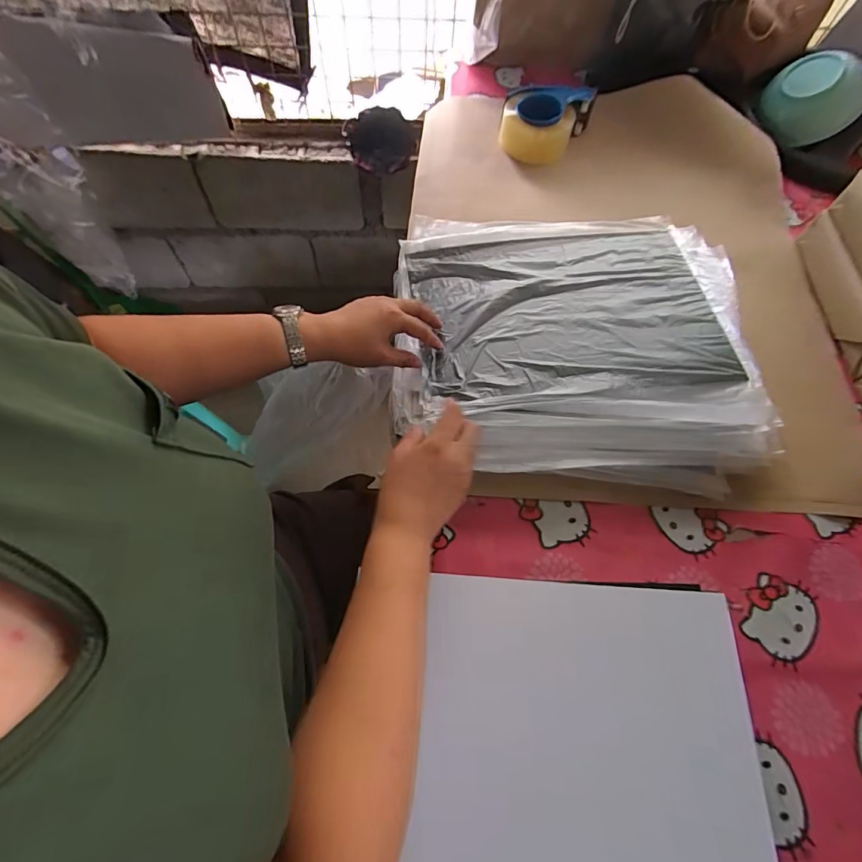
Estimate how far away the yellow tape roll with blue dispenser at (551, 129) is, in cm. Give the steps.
Edge pixels: (501, 118), (587, 118)
Real size ≈ 14.9 cm
Size in the image = 587 − 501 = 86 px
Focal length ≈ 440 px
Distance from the camera = focal length × real size ÷ size in the image = 440 × 14.9 ÷ 86 = 76.2 cm
